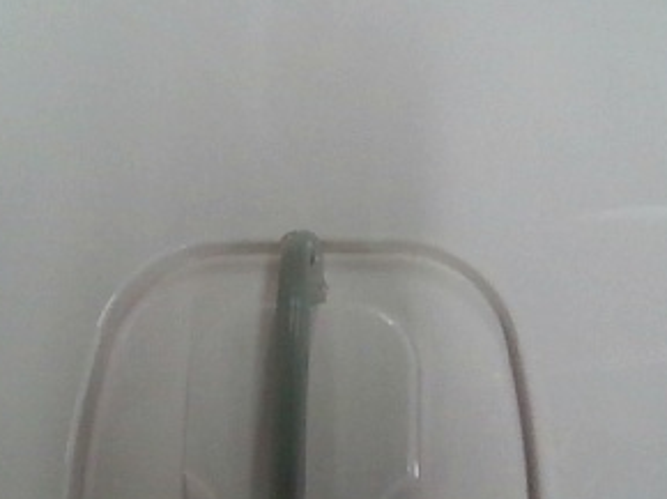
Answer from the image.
Prompt: Judging from the image, how far is the spot at pixel (x=511, y=339) from the spot at pixel (x=192, y=33) (cm)?
Response: about 9.9cm

Prompt: I need to know if the spot at pixel (x=550, y=352) is closer than 8.2cm to the camera. Reply YES or NO.
Response: NO

Prompt: Please verify whether the lens is less than 48cm from the spot at pixel (x=445, y=67). Reply YES or NO.
Response: YES

